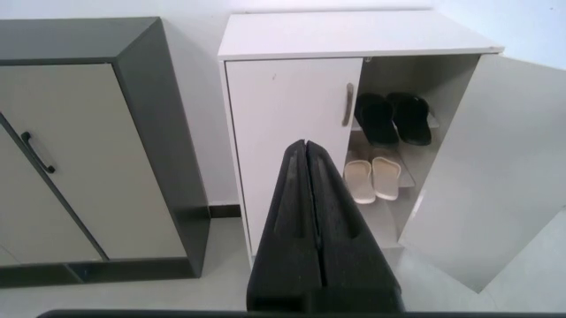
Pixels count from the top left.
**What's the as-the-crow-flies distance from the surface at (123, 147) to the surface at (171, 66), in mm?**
260 mm.

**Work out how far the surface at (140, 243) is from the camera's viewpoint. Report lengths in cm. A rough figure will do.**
82 cm.

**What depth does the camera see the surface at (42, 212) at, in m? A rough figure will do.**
0.72 m.

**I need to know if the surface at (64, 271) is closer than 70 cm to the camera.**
No.

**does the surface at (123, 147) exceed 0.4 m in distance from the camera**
Yes.

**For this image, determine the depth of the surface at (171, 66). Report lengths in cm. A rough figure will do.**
74 cm.

